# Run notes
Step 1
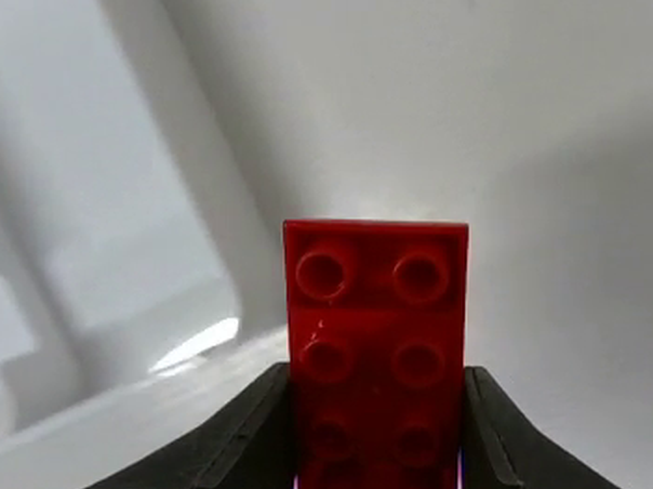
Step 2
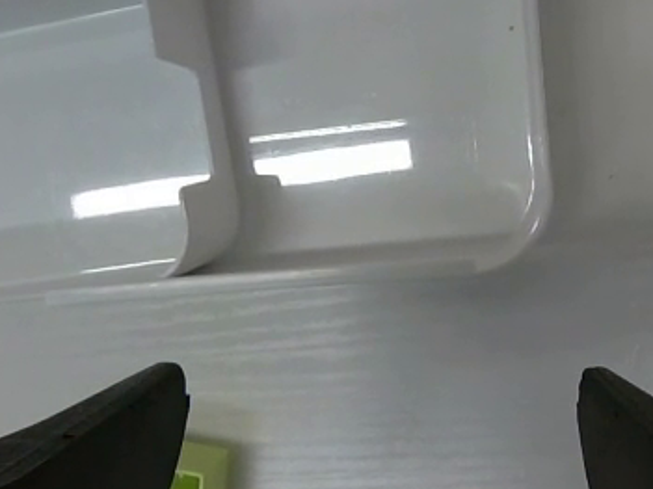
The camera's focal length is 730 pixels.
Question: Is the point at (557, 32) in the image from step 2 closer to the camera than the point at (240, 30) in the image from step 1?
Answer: yep

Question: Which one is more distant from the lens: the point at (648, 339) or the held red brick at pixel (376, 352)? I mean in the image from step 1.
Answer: the point at (648, 339)

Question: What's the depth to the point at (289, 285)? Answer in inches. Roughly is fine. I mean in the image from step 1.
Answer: about 5 in

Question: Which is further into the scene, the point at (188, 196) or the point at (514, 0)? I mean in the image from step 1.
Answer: the point at (188, 196)

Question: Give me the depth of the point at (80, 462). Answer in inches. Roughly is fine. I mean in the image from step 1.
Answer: about 11 in

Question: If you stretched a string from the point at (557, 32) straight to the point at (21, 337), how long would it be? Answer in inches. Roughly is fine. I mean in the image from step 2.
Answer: about 8 in

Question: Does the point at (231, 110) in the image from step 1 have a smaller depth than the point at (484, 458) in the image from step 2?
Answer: nope

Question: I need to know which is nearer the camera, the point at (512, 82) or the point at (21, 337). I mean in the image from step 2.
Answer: the point at (512, 82)

